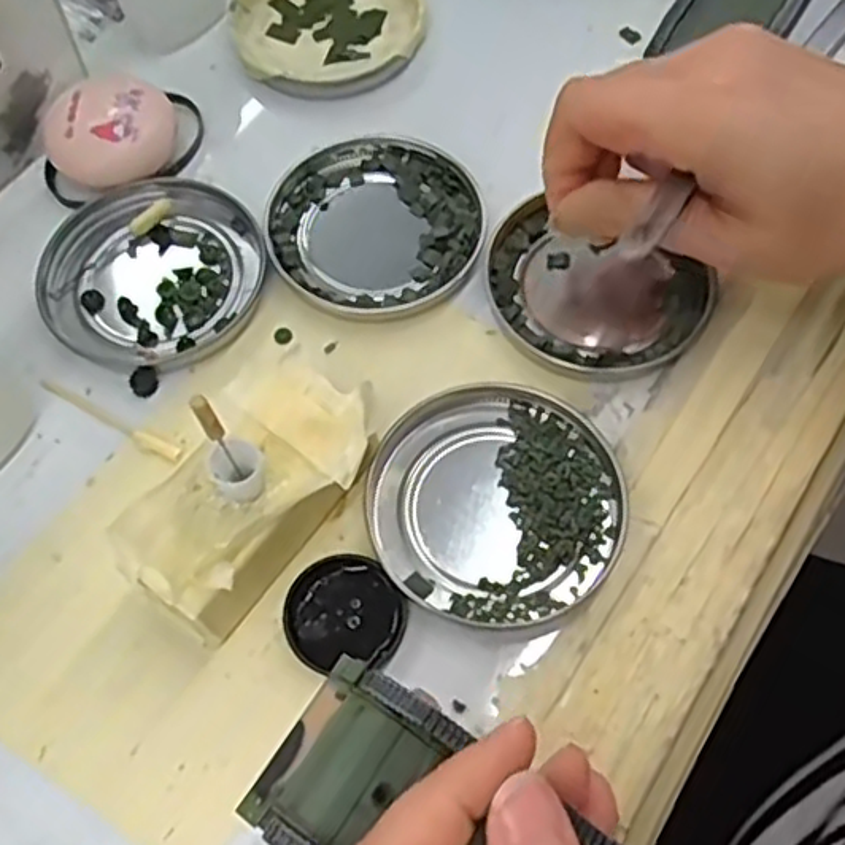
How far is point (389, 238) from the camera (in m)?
0.329
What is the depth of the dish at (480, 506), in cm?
28.2
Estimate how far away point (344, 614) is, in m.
0.265
